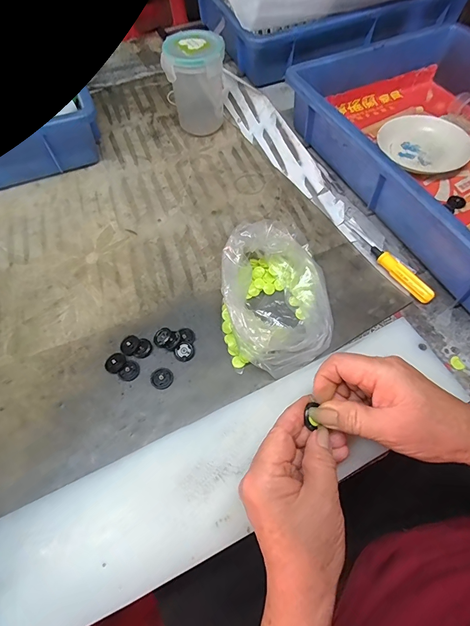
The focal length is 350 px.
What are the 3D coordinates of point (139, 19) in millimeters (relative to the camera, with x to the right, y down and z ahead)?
(-457, -1409, 1659)

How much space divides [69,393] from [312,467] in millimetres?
229

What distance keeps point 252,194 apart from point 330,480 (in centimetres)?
34.7

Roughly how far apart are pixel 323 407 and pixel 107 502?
0.185 metres

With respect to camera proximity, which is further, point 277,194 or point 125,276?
point 277,194

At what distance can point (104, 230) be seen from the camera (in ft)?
1.381

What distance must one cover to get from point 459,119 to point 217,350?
0.484 meters

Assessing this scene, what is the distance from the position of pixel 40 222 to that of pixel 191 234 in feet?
0.623

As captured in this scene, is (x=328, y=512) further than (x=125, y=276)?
No

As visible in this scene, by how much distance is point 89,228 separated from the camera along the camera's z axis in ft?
1.388

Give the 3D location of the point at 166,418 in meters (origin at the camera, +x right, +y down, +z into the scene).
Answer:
(-0.061, 0.094, 0.309)

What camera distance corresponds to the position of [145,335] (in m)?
0.349

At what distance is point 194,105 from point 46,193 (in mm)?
238

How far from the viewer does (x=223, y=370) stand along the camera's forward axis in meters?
0.330

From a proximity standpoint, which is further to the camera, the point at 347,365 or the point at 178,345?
the point at 178,345

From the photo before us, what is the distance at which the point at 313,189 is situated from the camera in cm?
44.2

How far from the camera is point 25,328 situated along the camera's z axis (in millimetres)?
358

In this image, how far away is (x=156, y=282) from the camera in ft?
1.261

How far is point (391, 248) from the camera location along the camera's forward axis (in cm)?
40.1

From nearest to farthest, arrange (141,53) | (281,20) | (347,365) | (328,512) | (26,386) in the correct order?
(328,512) → (347,365) → (26,386) → (281,20) → (141,53)

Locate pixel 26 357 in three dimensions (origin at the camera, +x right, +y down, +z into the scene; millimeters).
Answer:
(-205, 44, 341)

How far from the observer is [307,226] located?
0.418m

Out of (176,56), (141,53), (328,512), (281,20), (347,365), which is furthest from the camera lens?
(141,53)
